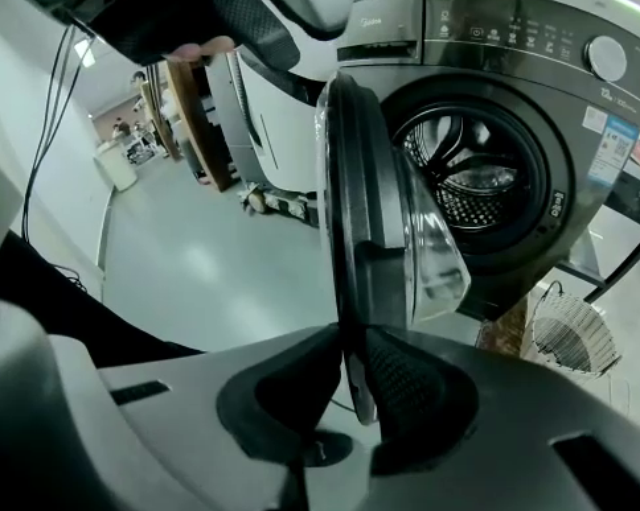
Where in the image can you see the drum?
[481,176]

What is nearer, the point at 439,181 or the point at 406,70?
the point at 406,70

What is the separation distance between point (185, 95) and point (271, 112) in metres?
1.076

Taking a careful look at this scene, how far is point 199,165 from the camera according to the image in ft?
5.968

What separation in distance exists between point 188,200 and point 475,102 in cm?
236.3

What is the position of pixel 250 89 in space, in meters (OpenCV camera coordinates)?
(-0.323, -0.689, 0.671)

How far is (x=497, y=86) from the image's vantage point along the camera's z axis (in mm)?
170

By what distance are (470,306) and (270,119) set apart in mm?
1089

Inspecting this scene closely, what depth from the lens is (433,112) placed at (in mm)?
285

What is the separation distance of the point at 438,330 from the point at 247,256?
3.532ft

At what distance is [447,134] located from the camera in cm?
61.9

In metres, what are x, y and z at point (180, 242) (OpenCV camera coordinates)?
(-1.139, -0.077, 1.509)

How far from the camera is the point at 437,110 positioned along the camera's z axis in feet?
0.904

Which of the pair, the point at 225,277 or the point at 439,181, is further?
the point at 225,277

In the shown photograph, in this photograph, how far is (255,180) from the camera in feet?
3.711

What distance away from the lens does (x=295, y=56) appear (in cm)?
52.7

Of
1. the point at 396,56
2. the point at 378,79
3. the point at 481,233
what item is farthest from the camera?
the point at 481,233

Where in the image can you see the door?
(374,215)

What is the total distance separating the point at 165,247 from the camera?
1.528 m
